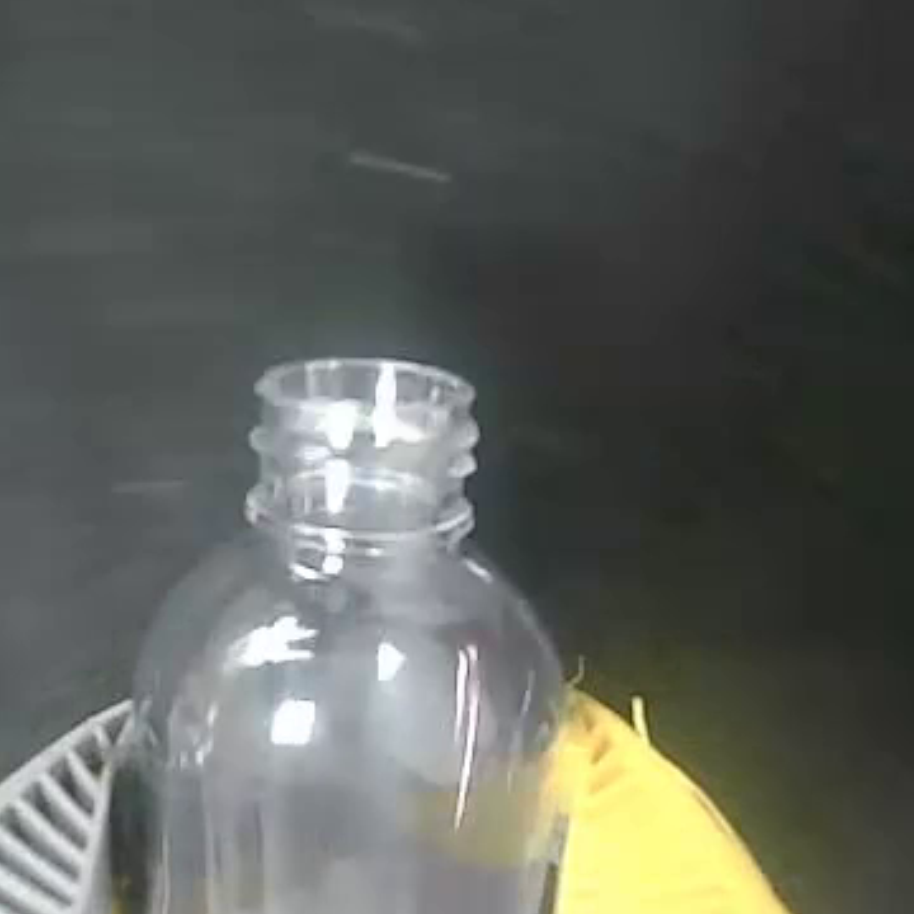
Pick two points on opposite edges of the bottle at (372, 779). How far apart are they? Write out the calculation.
True span ≈ 3.9 cm
Opposite edges: (140, 779), (542, 779)
Span in pixels = 542 - 140 = 402 px
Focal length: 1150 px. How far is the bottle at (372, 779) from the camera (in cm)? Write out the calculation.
Depth = focal length * true span / span in pixels = 1150 * 3.9 / 402 = 11.2 cm
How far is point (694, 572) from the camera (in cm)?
13.4
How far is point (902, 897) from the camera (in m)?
0.145
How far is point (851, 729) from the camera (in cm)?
13.9
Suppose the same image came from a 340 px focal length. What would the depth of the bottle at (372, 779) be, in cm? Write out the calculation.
Depth = focal length * true span / span in pixels = 340 * 3.9 / 402 = 3.3 cm
